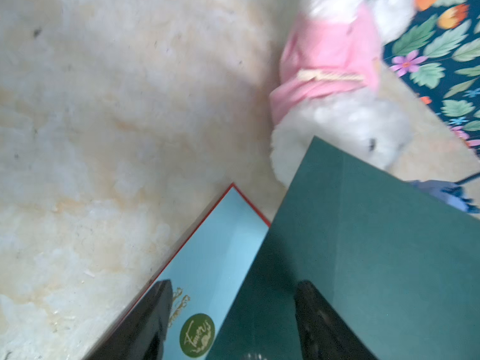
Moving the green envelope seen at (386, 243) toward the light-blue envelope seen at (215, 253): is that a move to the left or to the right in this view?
left

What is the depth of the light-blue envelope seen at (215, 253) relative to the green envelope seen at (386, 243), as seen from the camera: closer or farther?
farther

